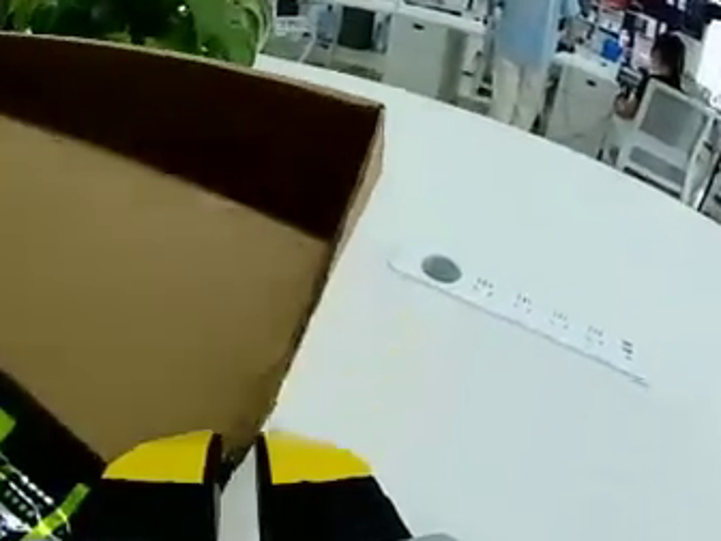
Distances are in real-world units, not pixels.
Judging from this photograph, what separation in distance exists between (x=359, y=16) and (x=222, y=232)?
4.945 metres

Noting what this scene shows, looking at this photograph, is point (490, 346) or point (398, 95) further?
point (398, 95)

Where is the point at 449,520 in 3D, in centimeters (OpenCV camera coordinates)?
(6.2, 14.6, 23.8)

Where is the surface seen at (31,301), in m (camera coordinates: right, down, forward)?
(-0.150, 0.018, 0.169)

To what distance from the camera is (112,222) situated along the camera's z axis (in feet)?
0.625

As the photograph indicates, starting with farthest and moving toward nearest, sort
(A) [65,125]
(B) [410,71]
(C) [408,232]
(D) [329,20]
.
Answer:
1. (D) [329,20]
2. (B) [410,71]
3. (C) [408,232]
4. (A) [65,125]

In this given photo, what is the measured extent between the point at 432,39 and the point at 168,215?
2992 millimetres

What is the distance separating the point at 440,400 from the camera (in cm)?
30.8

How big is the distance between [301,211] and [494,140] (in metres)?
0.664

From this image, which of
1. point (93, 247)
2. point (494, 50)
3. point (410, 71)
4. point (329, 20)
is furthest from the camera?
point (329, 20)

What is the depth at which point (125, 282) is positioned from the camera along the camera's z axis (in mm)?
179

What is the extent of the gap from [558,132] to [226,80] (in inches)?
114.68

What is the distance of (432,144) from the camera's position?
684 mm

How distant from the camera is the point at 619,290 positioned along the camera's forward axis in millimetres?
468

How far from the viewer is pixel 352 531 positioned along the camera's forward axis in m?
0.072

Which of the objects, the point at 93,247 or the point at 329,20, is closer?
the point at 93,247

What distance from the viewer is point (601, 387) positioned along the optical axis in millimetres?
346

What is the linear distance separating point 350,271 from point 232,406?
9.80 inches

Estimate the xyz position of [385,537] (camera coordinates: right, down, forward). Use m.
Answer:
(0.007, 0.046, 0.070)

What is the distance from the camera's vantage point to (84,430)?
0.144m

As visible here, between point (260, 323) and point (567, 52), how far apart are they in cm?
319.6

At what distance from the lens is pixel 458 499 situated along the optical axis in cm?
25.0

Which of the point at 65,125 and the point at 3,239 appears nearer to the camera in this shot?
the point at 3,239
